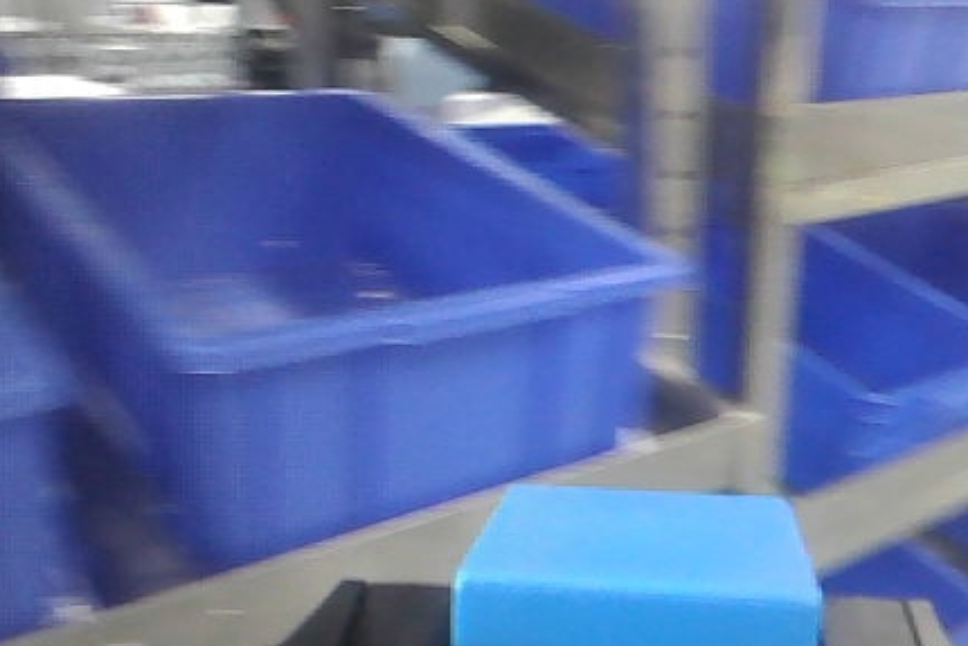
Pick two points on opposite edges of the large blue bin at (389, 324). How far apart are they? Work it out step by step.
Real span ~ 39.0 cm
Endpoints: (60, 336), (648, 315)
Apparent span = sqrt((648 - 60)**2 + (336 - 315)**2) = 588 px
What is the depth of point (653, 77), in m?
0.843
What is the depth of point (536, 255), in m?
0.880
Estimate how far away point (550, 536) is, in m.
0.108
